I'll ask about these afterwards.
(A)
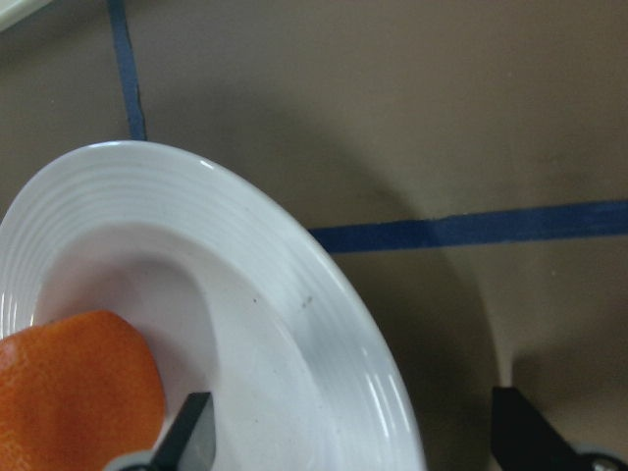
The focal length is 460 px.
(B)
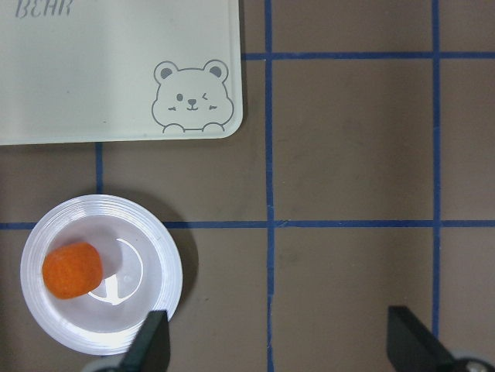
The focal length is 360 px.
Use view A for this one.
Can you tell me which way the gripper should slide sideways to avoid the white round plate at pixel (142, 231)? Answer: Right
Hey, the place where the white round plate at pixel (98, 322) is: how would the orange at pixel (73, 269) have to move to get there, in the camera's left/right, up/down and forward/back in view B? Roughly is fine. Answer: 1 centimeter to the right; 9 centimeters down; 5 centimeters forward
